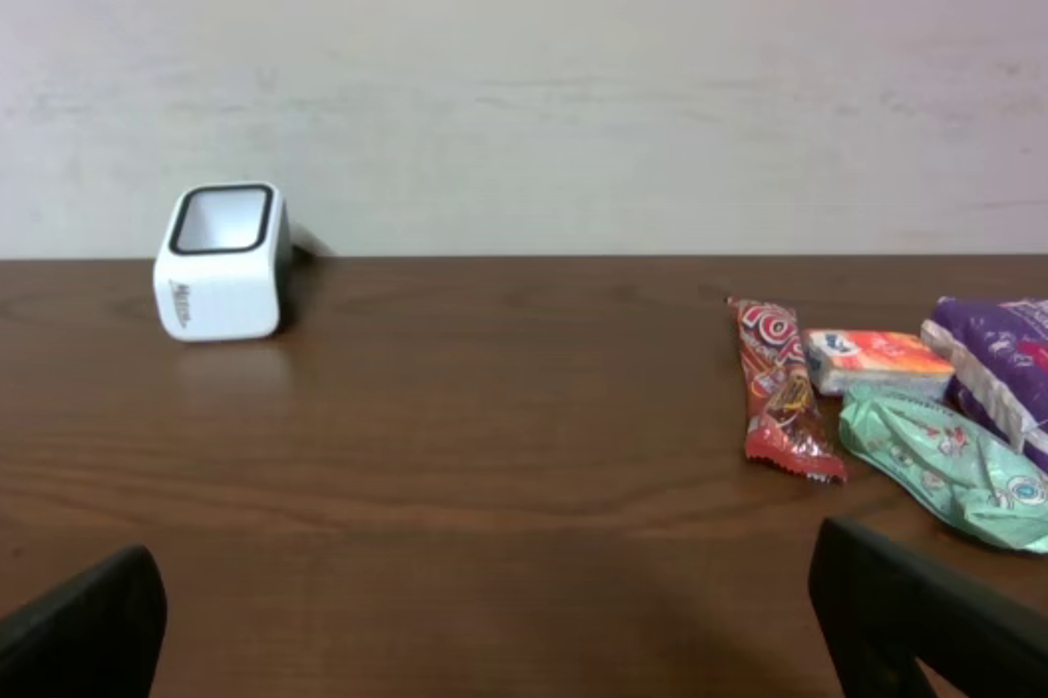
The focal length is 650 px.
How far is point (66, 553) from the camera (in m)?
0.315
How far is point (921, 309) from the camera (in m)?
0.501
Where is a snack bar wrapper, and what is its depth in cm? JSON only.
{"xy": [786, 438], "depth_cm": 34.3}
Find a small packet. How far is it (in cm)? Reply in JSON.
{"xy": [973, 480], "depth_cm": 30.0}
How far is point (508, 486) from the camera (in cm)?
34.8
